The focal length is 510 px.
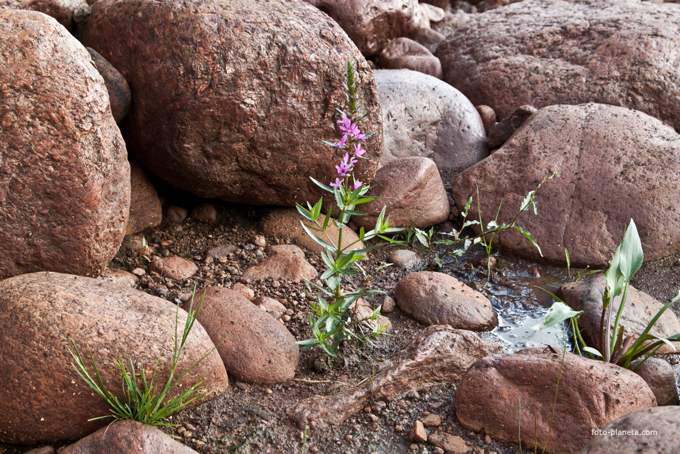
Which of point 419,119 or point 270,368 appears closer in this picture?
point 270,368

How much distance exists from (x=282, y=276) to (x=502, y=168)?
1865 millimetres

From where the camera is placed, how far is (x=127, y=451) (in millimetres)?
1763

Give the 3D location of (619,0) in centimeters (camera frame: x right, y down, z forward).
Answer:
(290, -235, 532)

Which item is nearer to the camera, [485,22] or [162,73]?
[162,73]

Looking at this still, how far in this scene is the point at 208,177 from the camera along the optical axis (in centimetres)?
302

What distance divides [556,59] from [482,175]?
182cm

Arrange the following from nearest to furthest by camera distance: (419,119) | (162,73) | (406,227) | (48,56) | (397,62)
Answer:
1. (48,56)
2. (162,73)
3. (406,227)
4. (419,119)
5. (397,62)

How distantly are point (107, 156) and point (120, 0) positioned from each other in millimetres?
1130

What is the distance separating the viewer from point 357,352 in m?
2.52

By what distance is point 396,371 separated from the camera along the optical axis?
7.42 feet

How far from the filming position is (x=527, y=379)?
202 centimetres

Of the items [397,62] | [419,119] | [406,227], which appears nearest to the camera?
[406,227]

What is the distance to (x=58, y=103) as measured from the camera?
2.26 m

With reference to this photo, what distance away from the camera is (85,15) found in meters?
3.23

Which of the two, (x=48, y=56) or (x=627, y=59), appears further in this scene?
(x=627, y=59)

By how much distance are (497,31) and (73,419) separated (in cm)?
501

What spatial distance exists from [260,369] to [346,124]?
3.74 feet

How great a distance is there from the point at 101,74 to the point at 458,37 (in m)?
3.93

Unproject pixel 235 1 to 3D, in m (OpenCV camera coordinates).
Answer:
(-0.60, -1.29, 2.94)

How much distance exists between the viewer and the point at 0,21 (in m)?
2.24

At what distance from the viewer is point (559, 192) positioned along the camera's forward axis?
140 inches

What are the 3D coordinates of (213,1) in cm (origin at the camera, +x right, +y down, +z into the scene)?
(-71, -126, 288)
